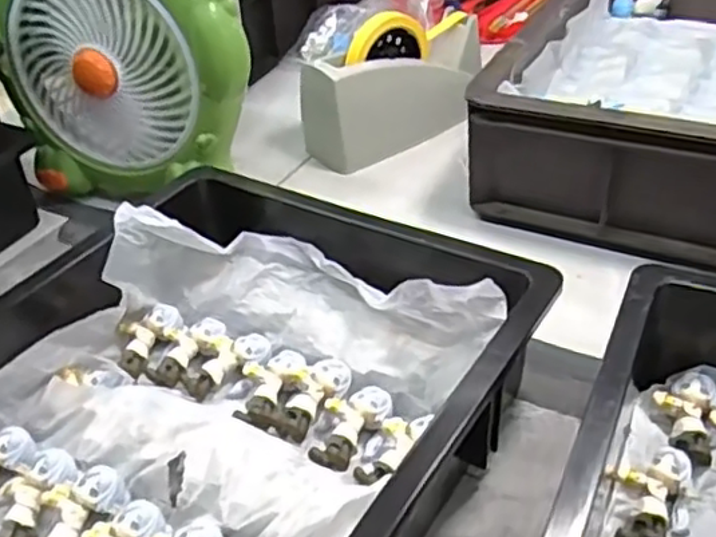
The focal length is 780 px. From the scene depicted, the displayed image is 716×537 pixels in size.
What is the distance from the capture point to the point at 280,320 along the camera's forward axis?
0.557m

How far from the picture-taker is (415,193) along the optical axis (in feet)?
2.382

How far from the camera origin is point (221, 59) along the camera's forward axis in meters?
0.625

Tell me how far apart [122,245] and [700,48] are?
572 millimetres

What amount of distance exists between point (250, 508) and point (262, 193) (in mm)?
261

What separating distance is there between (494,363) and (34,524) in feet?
0.915

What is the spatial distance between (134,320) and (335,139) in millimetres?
273

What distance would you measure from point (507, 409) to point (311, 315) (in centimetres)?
14.9

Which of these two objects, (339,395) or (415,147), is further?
(415,147)

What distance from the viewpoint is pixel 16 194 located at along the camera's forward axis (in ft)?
2.302

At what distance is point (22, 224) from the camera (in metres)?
0.722

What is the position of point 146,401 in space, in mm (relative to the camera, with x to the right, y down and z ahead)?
(-134, 84, 499)

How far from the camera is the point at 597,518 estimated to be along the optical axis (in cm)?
42.1

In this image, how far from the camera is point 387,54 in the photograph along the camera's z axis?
0.749 metres

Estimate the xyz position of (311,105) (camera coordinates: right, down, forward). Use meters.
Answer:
(-0.045, -0.156, 0.748)

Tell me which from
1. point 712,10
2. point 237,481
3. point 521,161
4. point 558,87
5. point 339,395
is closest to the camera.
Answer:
point 237,481

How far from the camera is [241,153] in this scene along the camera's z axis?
30.95 inches

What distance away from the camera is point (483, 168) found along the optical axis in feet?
2.117

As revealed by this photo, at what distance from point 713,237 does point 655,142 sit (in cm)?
8.7

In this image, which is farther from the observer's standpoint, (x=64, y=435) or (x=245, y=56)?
(x=245, y=56)

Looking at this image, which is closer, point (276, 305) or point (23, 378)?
point (23, 378)

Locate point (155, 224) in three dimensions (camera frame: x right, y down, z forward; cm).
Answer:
(-14.2, -3.1, 55.1)

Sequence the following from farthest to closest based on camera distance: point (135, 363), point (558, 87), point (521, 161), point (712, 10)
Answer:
point (712, 10), point (558, 87), point (521, 161), point (135, 363)
